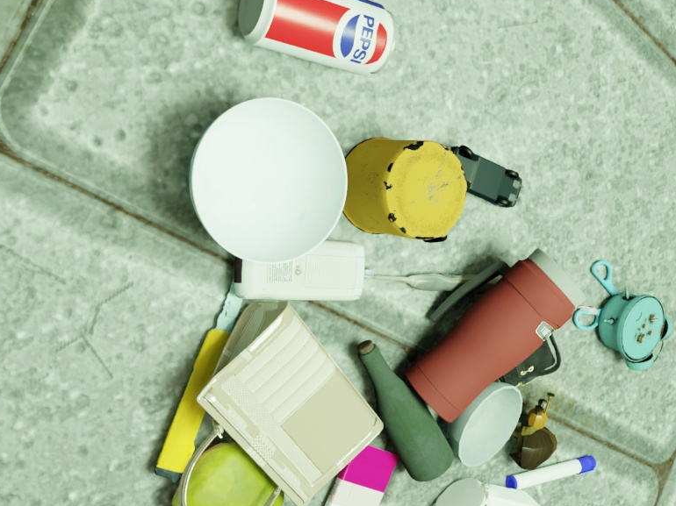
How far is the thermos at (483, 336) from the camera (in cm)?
87.7
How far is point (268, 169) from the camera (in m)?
0.691
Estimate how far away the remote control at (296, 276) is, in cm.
79.0
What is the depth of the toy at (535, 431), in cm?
98.6
